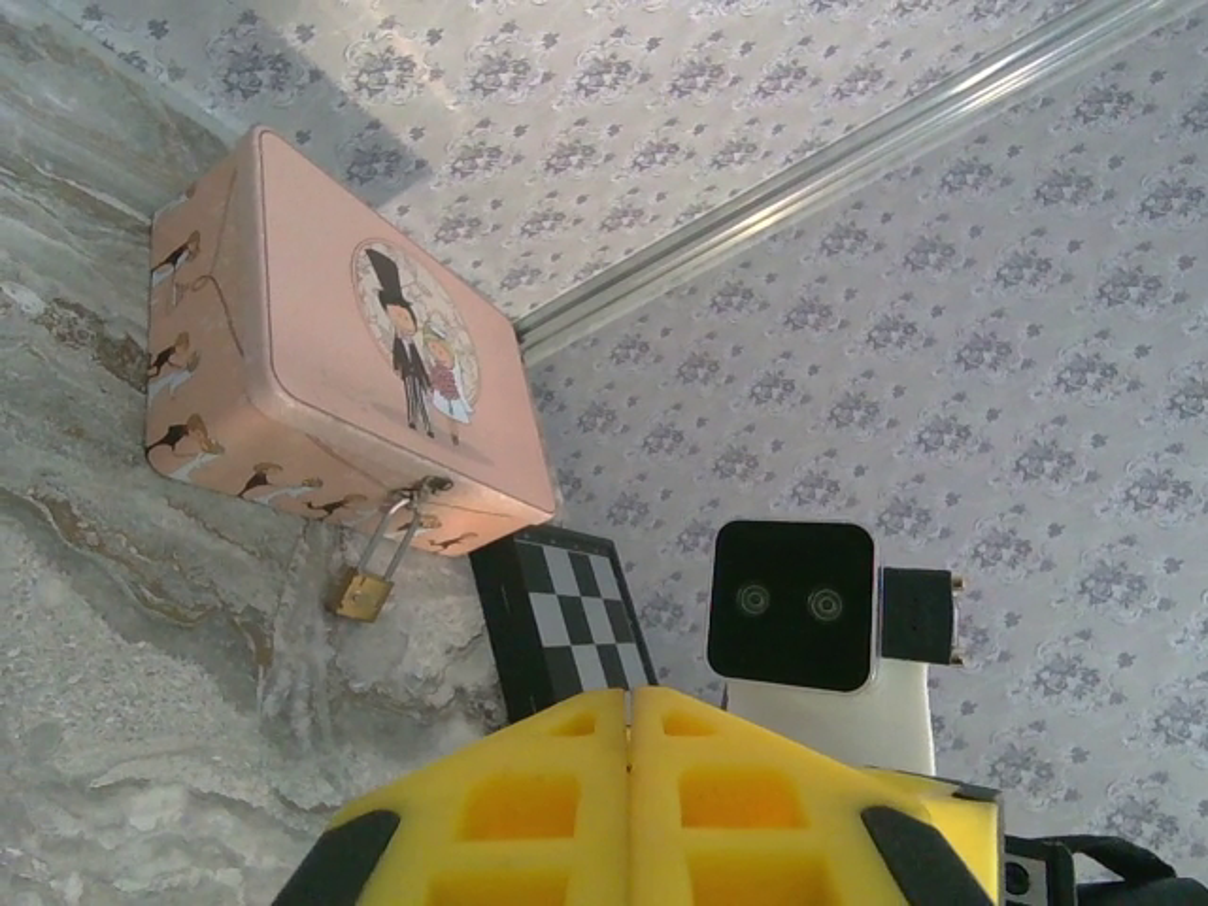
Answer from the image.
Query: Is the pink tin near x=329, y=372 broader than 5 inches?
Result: Yes.
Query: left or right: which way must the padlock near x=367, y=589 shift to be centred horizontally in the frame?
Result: Right.
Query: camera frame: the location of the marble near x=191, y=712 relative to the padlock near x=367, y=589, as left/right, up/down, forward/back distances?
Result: 1.7 inches left / 1.4 inches down / 3.9 inches back.
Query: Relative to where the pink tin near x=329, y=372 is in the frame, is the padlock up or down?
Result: Down.
